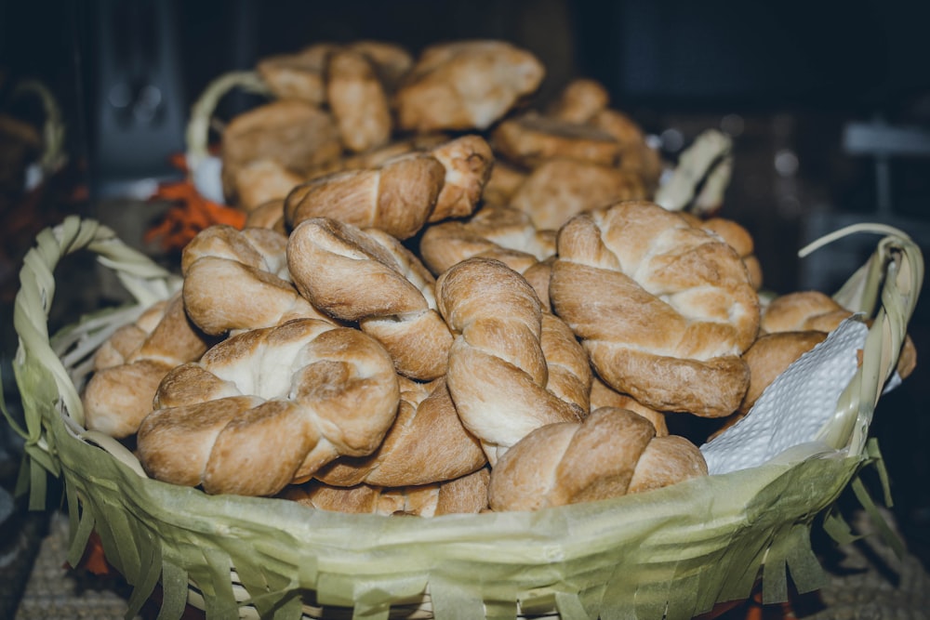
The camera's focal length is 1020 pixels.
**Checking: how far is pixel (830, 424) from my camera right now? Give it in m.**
0.451 m

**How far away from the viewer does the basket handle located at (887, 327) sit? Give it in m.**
0.465 m

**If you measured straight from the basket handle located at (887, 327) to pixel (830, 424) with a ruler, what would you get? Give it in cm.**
5.4 cm

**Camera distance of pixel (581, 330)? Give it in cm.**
50.4 cm

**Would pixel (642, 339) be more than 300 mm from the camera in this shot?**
yes

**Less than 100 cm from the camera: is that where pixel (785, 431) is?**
yes

